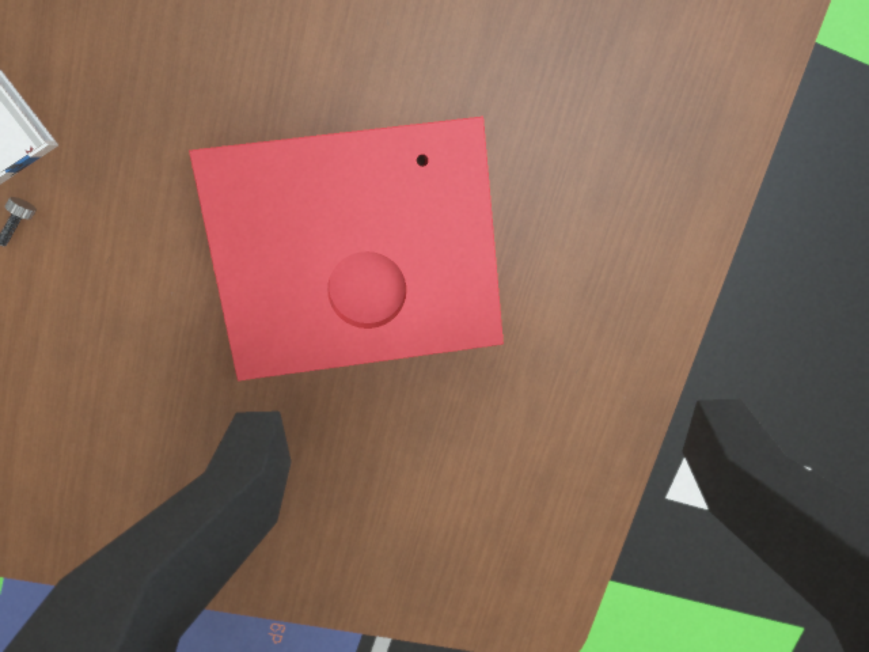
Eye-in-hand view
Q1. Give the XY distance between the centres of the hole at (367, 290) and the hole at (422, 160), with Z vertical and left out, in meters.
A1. 0.06 m

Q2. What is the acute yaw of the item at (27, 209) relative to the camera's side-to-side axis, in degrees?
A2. 55 degrees

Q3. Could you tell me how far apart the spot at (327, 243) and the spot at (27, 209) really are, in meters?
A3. 0.12 m

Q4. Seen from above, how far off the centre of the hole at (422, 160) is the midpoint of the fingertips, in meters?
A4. 0.05 m

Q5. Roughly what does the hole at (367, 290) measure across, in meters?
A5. 0.03 m

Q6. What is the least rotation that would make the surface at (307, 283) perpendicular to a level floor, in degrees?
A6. 90 degrees

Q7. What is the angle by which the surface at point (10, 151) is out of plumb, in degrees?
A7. 90 degrees

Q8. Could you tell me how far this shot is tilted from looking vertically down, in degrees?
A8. 16 degrees

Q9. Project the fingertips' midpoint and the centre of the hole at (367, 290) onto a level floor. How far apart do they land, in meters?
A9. 0.03 m

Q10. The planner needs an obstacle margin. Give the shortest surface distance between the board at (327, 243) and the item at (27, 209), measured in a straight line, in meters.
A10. 0.07 m

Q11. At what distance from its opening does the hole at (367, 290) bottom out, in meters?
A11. 0.01 m

